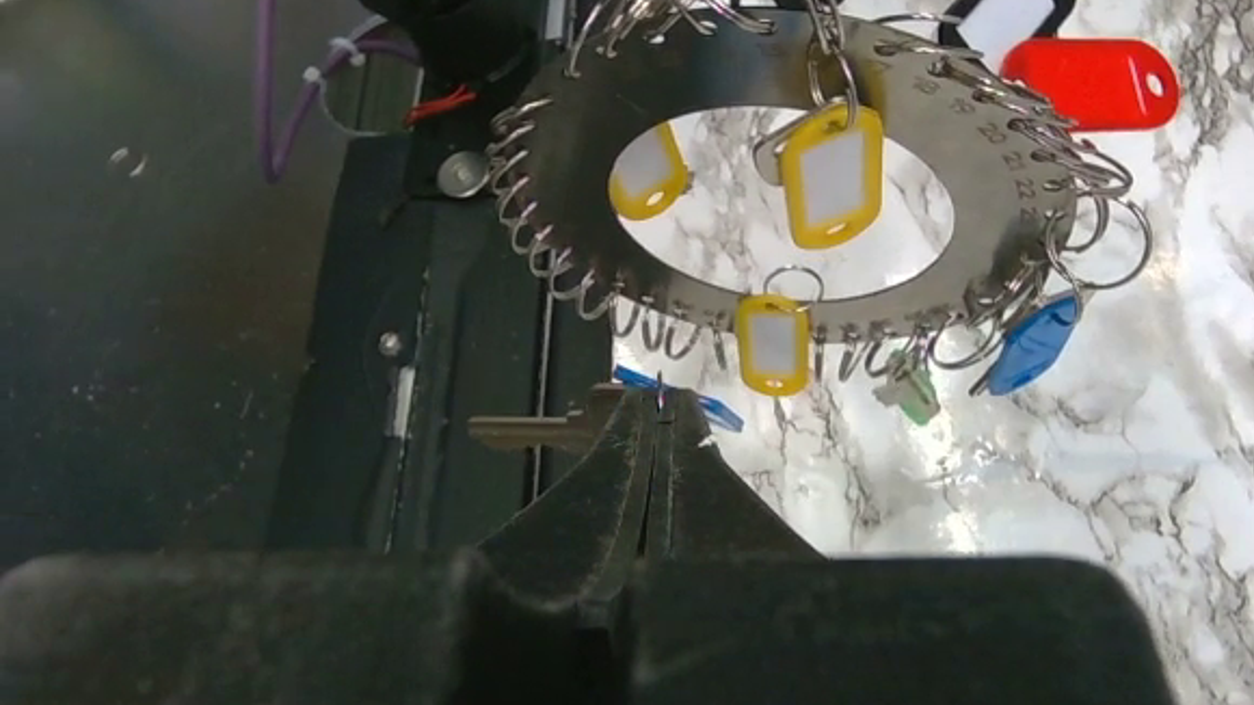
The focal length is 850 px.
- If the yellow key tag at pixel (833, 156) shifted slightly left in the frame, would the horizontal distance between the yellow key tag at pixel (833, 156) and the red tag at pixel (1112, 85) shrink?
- no
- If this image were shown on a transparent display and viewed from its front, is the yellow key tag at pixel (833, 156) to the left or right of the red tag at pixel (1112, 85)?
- left
